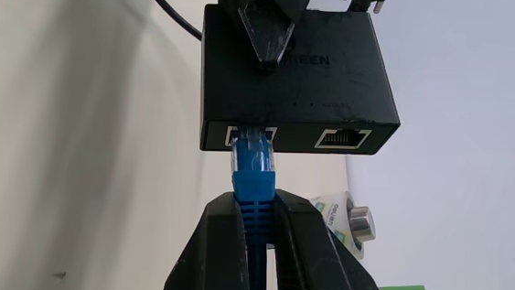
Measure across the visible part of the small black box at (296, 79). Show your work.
True size ≈ 5.8 cm
Edges: (202, 77), (388, 82)
Size in the image = √((388 − 202)² + (82 − 77)²) = 186 px
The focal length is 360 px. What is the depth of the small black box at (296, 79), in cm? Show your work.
Depth = focal length × true size / size in the image = 360 × 5.8 / 186 = 11.2 cm
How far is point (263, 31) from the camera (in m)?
0.107
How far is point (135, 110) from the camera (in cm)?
24.3
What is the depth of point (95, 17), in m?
0.229
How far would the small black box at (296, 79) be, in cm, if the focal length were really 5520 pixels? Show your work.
Depth = focal length × true size / size in the image = 5520 × 5.8 / 186 = 172.1 cm
